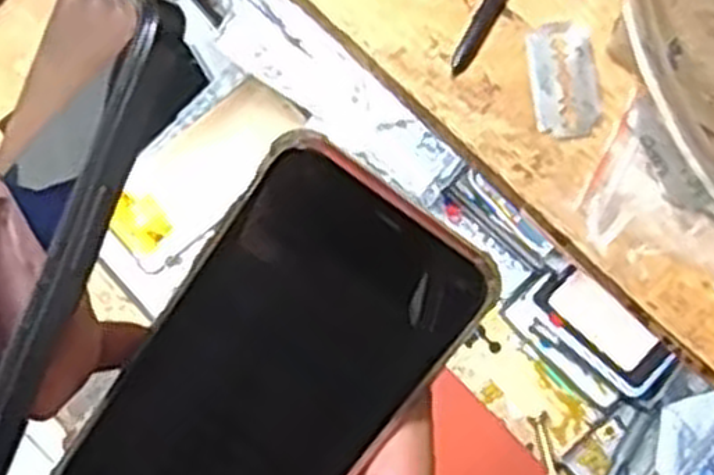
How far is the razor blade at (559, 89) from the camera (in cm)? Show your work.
Edges: (555, 22), (572, 140)
True size ≈ 4.1 cm
Apparent size = sqrt((572 - 555)^2 + (140 - 22)^2) = 119 px
Focal length ≈ 1020 px
Depth = focal length * true size / apparent size = 1020 * 4.1 / 119 = 35.1 cm
